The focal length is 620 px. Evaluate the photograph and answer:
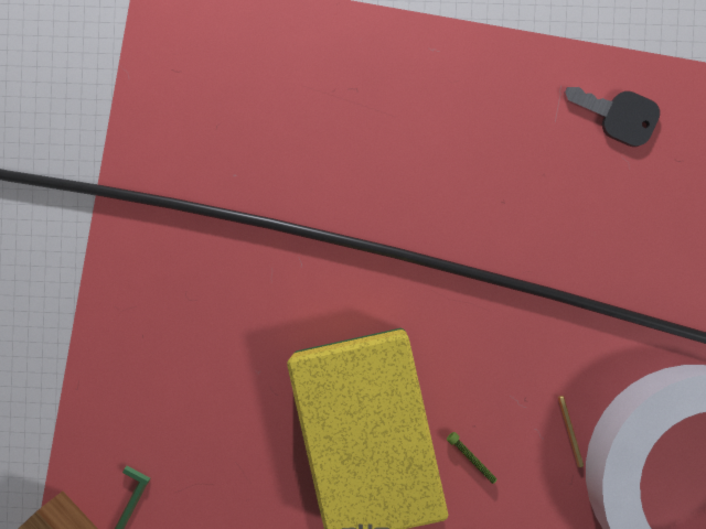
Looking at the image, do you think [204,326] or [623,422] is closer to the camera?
[623,422]

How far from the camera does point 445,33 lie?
0.321 m

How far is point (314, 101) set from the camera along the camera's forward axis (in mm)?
323

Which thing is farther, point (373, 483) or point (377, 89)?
point (377, 89)

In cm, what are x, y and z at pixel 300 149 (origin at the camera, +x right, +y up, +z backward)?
(-2.7, 6.0, -32.4)

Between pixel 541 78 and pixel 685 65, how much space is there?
74 millimetres

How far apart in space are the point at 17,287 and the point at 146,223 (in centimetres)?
7.7

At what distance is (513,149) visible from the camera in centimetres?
32.1

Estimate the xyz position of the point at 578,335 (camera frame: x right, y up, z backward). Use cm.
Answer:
(11.7, -3.7, -32.2)

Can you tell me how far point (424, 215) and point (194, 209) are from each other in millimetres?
119

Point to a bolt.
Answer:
(470, 456)

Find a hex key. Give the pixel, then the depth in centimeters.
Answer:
(135, 495), 32.5 centimeters

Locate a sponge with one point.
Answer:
(367, 433)

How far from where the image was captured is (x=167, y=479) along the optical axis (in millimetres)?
329

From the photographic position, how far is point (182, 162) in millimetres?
326

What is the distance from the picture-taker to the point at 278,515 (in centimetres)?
32.8

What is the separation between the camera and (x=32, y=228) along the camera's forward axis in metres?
0.329

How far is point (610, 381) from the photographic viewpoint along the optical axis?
0.322 meters

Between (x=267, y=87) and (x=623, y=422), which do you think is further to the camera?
(x=267, y=87)

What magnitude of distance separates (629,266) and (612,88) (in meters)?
0.092
